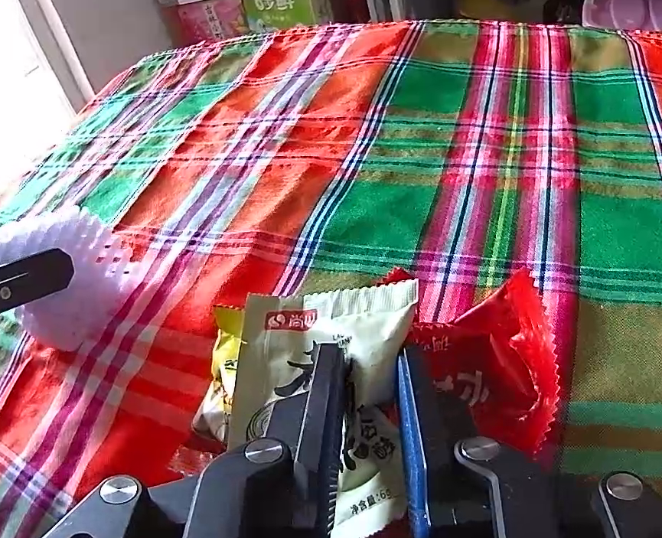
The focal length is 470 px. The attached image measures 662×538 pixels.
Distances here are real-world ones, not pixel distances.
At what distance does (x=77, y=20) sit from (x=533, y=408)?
133.0 centimetres

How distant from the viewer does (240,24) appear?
3.715 ft

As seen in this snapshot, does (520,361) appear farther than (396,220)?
No

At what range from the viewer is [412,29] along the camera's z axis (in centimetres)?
31.2

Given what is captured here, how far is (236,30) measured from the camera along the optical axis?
1.159 metres

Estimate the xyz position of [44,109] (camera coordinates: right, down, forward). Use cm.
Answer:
(-82.6, -43.6, 110.9)

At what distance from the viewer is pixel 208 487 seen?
6.9 cm

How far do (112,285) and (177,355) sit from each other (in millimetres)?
54

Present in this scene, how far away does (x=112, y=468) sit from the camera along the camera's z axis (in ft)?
0.502

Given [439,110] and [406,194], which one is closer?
[406,194]

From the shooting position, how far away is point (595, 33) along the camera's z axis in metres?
0.264

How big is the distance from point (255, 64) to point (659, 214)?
1.010 feet

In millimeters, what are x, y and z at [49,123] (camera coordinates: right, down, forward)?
(-822, -403, 1139)

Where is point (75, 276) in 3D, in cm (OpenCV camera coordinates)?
(-11.5, 0.5, 19.0)

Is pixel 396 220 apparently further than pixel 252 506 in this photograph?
Yes

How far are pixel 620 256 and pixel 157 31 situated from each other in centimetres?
137.7

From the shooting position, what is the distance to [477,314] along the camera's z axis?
13.4 cm

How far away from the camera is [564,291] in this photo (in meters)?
0.156

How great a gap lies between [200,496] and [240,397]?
0.063 metres

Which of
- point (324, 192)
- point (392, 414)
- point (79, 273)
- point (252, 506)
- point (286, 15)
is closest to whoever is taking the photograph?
point (252, 506)

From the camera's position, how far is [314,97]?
0.934 feet

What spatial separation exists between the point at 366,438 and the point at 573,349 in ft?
0.255

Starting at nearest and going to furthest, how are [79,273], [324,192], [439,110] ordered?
[79,273], [324,192], [439,110]
